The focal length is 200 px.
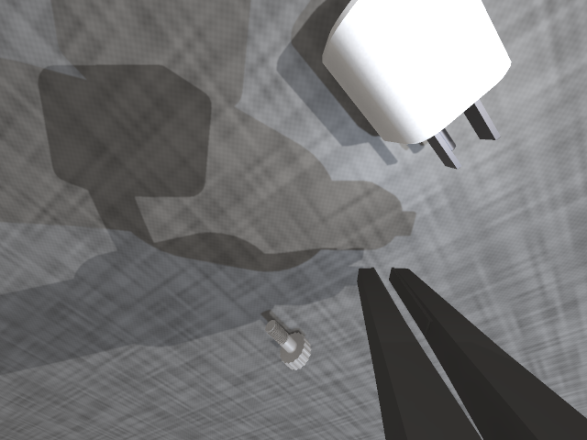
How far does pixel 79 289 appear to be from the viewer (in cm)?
12.6

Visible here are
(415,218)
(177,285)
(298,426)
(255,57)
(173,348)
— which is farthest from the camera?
(298,426)

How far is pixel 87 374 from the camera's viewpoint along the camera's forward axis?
0.163 metres

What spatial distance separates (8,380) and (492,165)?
0.368 meters

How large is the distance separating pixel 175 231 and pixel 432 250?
13.7cm

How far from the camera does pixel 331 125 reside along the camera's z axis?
3.38 inches

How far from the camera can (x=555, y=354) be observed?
0.466 ft

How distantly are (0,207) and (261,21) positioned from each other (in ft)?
0.512

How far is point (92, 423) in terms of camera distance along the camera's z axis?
7.70 inches

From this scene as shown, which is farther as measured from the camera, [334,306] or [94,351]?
[94,351]

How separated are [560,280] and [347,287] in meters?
0.120

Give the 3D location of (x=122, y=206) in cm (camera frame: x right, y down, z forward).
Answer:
(-8.6, -0.7, 10.3)

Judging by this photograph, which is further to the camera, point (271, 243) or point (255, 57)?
point (271, 243)

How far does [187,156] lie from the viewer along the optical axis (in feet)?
0.303

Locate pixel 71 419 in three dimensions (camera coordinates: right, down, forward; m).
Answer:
(-0.210, 0.188, 0.194)

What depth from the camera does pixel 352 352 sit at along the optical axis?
0.478 ft

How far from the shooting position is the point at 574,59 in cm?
7.5
